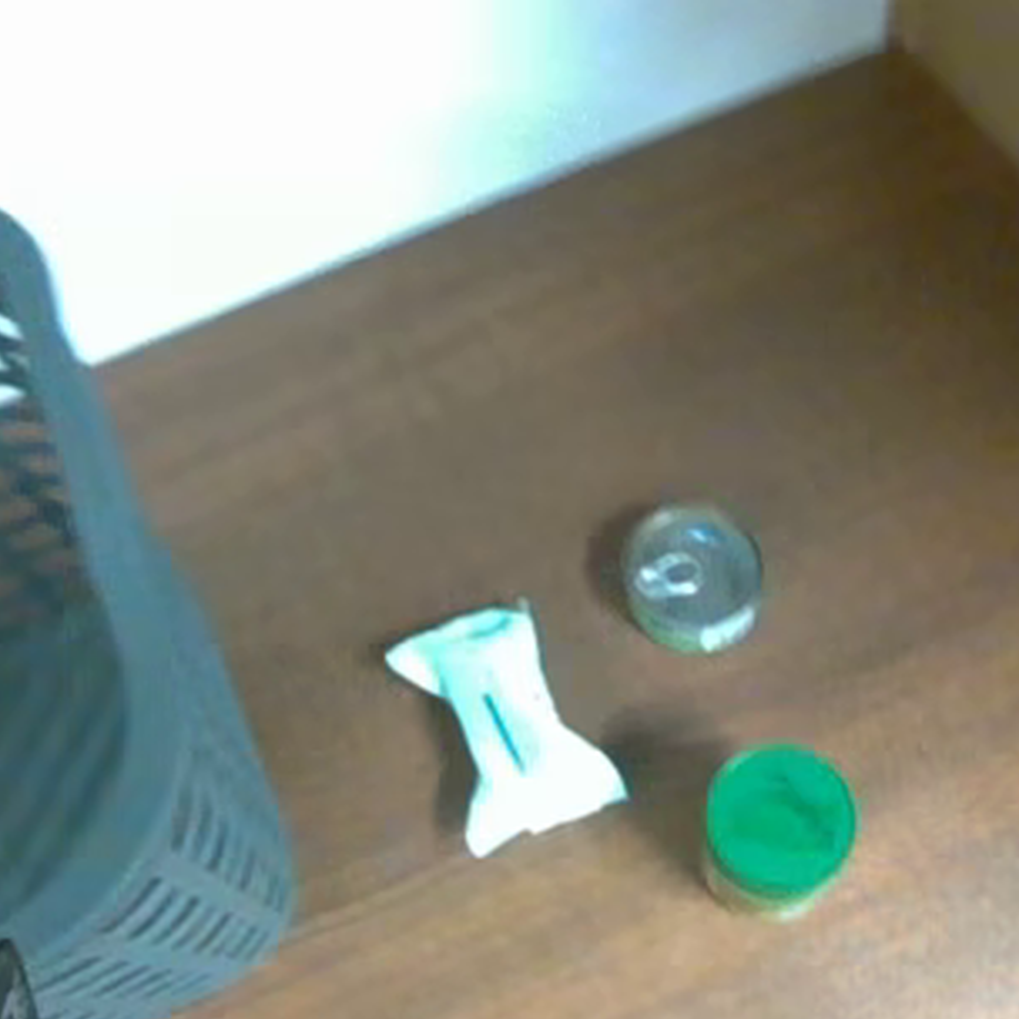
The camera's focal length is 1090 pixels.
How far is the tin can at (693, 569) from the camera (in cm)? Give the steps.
Physical size ≈ 8.2 cm
Opposite edges: (693, 504), (693, 651)
Size in pixels = 651 − 504 = 147 px
Distance from the camera = focal length × physical size / size in pixels = 1090 × 8.2 / 147 = 60.8 cm
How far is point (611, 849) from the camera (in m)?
0.560
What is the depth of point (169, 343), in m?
0.718
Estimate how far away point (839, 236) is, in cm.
72.3
